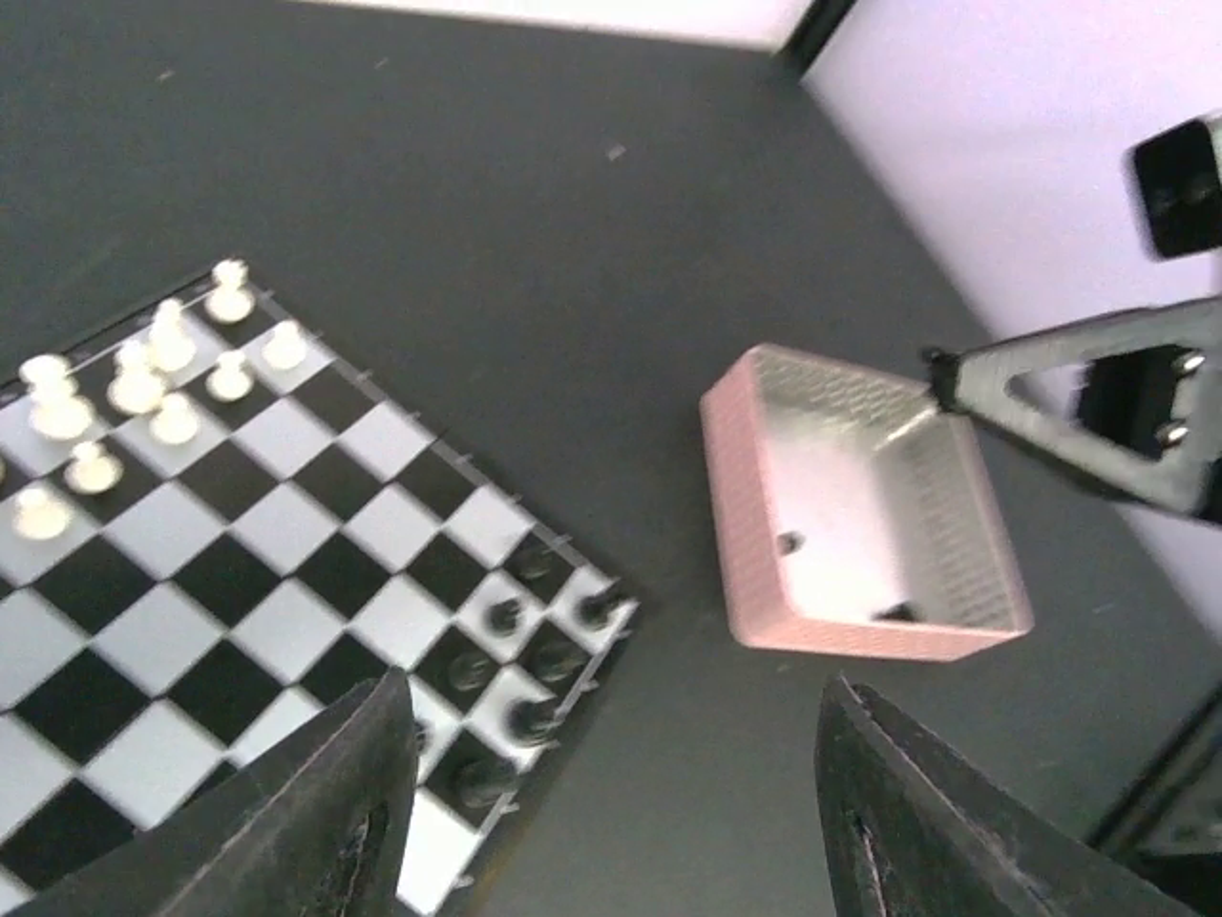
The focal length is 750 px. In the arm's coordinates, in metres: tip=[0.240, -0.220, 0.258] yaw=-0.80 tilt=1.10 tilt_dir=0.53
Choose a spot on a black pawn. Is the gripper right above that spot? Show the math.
Black pawn: at (482, 782)
Spot straight below the gripper: (342, 882)
Error right in the image: about 0.044 m
Error up in the image: about 0.037 m
Image right, in the arm's axes = (cos(yaw), sin(yaw)) = (cos(-0.80), sin(-0.80)) = (0.697, -0.717)
Image up, in the arm's axes = (-sin(yaw), cos(yaw)) = (0.717, 0.697)
Move = error right * image right + error up * image up = 0.044 * (0.697, -0.717) + 0.037 * (0.717, 0.697) = (0.057, -0.006) m
New position = tip + move = (0.240, -0.220) + (0.057, -0.006) = (0.297, -0.226) m
Distance to move = sqrt(0.057^2 + (-0.006)^2) = 0.057 m
Lined up (within 0.02 m)? 0.057 >= 0.02, so no
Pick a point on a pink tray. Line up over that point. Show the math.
Pink tray: at (854, 507)
Spot straight below the gripper: (342, 882)
Error right in the image: about 0.277 m
Error up in the image: about 0.229 m
Image right, in the arm's axes = (cos(yaw), sin(yaw)) = (cos(-0.80), sin(-0.80)) = (0.697, -0.717)
Image up, in the arm's axes = (-sin(yaw), cos(yaw)) = (0.717, 0.697)
Move = error right * image right + error up * image up = 0.277 * (0.697, -0.717) + 0.229 * (0.717, 0.697) = (0.357, -0.039) m
New position = tip + move = (0.240, -0.220) + (0.357, -0.039) = (0.597, -0.259) m
Distance to move = sqrt(0.357^2 + (-0.039)^2) = 0.359 m
Already lined up (within 0.02 m)? 0.359 >= 0.02, so no
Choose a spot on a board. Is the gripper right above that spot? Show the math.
Board: at (302, 549)
Spot straight below the gripper: (342, 882)
Error right in the image: about -0.044 m
Error up in the image: about 0.121 m
Image right, in the arm's axes = (cos(yaw), sin(yaw)) = (cos(-0.80), sin(-0.80)) = (0.697, -0.717)
Image up, in the arm's axes = (-sin(yaw), cos(yaw)) = (0.717, 0.697)
Move = error right * image right + error up * image up = -0.044 * (0.697, -0.717) + 0.121 * (0.717, 0.697) = (0.056, 0.116) m
New position = tip + move = (0.240, -0.220) + (0.056, 0.116) = (0.296, -0.104) m
Distance to move = sqrt(0.056^2 + 0.116^2) = 0.129 m
Lined up (within 0.02 m)? 0.129 >= 0.02, so no
